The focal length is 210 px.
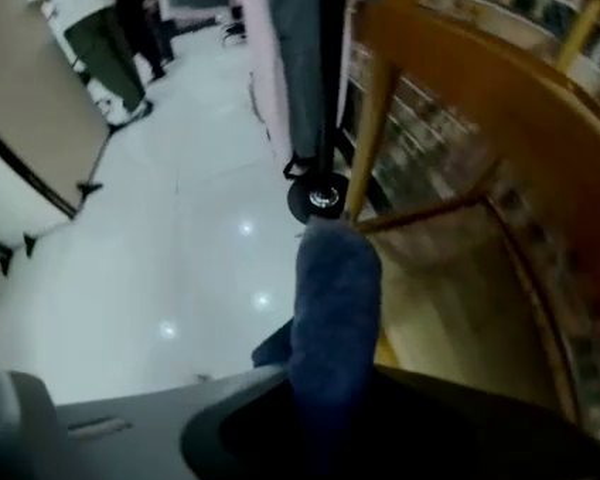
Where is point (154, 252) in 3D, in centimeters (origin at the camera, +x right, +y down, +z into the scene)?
(-57.7, 3.9, 78.3)

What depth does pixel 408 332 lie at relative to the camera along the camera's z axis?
0.205 meters

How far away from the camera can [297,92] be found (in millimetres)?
467

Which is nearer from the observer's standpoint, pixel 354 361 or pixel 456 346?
pixel 354 361

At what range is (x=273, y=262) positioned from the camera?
0.735m

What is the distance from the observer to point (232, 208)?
0.860 meters

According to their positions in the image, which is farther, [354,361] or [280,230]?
[280,230]

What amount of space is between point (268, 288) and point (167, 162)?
2.992 feet

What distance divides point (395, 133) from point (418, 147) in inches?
4.30

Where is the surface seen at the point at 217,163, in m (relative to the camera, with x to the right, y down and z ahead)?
(-0.404, -0.372, 1.010)

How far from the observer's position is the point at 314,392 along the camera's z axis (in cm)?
7.2

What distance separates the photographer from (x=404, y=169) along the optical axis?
23.19 inches

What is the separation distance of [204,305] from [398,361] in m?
0.647

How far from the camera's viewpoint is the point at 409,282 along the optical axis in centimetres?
23.3

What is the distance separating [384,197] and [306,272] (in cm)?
70.9

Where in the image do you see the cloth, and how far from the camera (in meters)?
(336, 320), 0.085 meters

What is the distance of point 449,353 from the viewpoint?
19.2cm

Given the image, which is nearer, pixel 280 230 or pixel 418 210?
pixel 418 210
